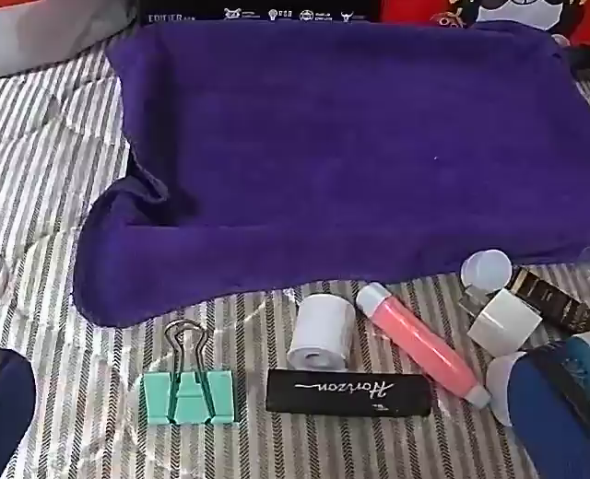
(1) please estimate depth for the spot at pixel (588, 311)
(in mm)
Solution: 299 mm
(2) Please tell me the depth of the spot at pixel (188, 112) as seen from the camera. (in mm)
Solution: 383 mm
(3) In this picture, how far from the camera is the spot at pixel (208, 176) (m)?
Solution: 0.348 m
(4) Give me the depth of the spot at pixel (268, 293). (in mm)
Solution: 305 mm
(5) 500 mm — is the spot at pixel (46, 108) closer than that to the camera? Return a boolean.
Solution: true
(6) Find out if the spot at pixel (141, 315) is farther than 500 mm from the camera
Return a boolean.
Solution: false
